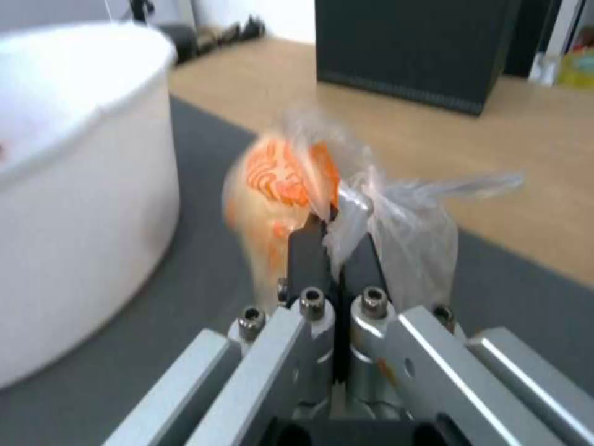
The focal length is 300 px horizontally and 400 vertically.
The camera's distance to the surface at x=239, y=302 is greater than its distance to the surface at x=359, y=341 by 10.6 centimeters.
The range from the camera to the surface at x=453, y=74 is 30.8 centimeters.
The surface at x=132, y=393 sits 16.6 centimeters from the camera.
